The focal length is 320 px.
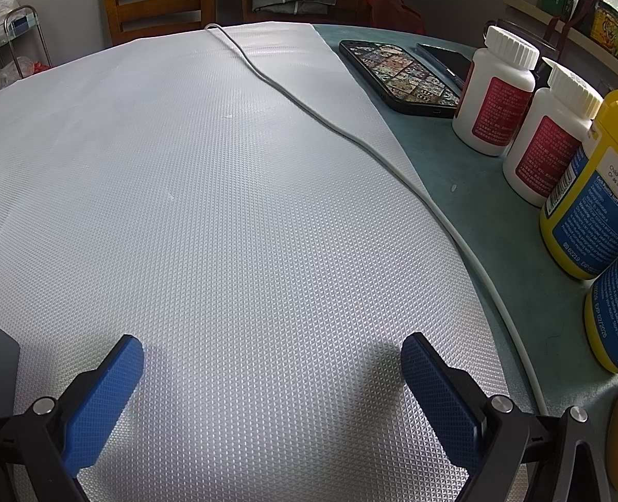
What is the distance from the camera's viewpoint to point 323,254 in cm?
14.2

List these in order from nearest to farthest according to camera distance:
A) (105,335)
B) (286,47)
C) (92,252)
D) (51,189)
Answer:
(105,335), (92,252), (51,189), (286,47)

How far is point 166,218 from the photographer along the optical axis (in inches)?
5.80

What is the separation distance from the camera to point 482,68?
0.549 feet

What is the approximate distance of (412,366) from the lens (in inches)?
4.00

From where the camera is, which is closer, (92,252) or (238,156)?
(92,252)

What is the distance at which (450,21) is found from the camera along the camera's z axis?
689 mm

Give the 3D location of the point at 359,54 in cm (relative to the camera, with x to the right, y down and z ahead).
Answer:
(5.8, -20.0, 27.8)

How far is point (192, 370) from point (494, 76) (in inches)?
9.44

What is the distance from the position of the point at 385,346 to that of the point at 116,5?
123.1 cm

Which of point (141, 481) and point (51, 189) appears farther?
point (51, 189)

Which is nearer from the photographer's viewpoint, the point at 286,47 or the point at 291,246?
the point at 291,246

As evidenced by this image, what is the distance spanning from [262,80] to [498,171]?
203 millimetres

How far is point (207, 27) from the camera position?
350 millimetres

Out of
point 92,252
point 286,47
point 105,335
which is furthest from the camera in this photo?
point 286,47

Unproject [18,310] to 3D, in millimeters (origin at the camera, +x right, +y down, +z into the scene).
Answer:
(-143, 30, 106)

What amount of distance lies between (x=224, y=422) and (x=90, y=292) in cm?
8.5

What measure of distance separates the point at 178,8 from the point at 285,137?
97.8 centimetres

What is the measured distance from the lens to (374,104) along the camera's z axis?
0.229 m

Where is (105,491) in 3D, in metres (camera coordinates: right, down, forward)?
(-0.070, 0.089, 0.072)

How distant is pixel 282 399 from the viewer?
0.342ft

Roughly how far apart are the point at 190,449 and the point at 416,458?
0.267 ft

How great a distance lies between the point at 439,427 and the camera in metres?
0.076
